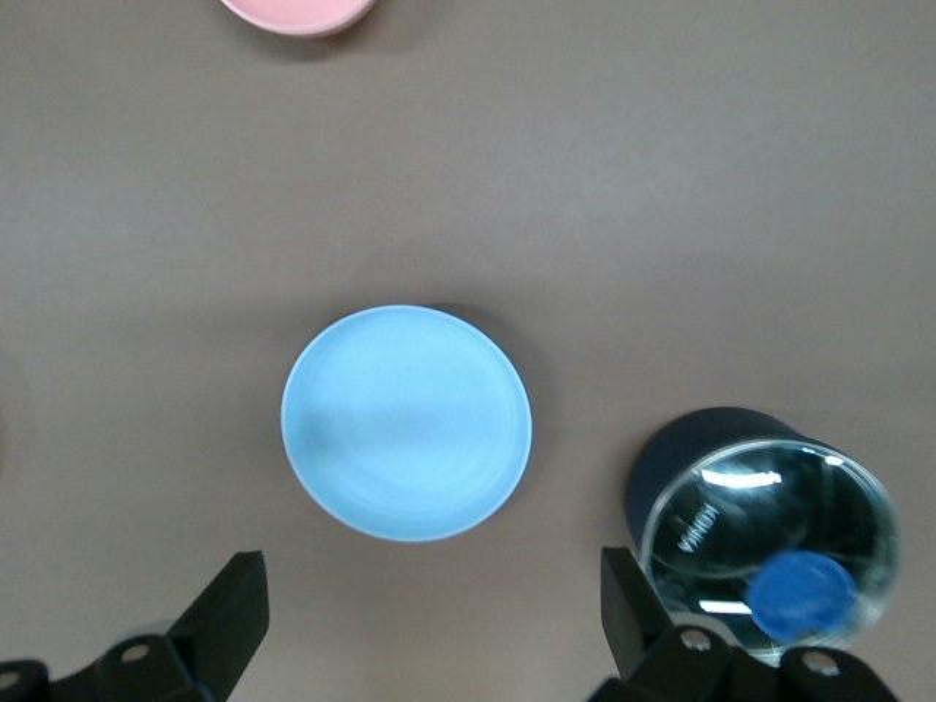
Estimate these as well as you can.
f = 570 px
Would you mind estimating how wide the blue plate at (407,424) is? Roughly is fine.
~20 cm.
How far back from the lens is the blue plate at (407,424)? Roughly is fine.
~47 cm.
